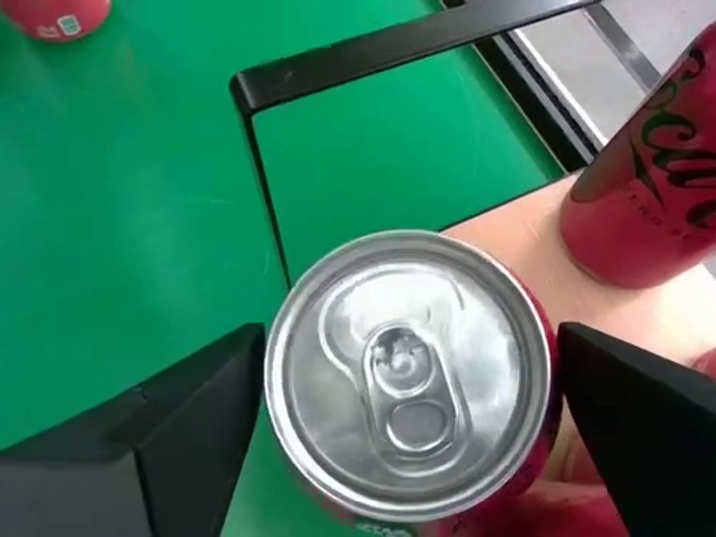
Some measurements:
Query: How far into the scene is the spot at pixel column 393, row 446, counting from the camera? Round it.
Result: It's roughly 9 centimetres from the lens.
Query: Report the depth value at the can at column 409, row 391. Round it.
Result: The camera is 9 centimetres from the can at column 409, row 391.
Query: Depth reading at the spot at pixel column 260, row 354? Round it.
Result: 10 centimetres.
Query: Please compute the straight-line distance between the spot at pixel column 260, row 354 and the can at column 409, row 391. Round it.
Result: They're about 3 centimetres apart.
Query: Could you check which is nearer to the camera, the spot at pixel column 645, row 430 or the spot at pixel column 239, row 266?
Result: Closer: the spot at pixel column 645, row 430
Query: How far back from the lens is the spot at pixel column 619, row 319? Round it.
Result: Its depth is about 23 centimetres.
